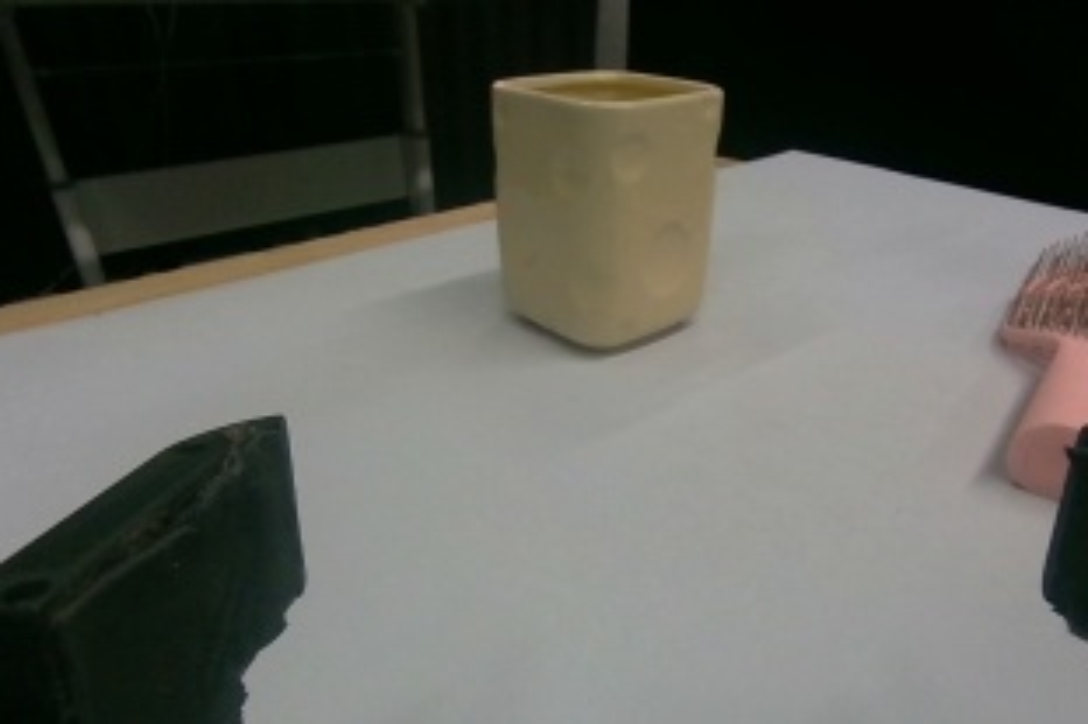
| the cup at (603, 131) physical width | 4 inches |
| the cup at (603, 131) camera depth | 12 inches |
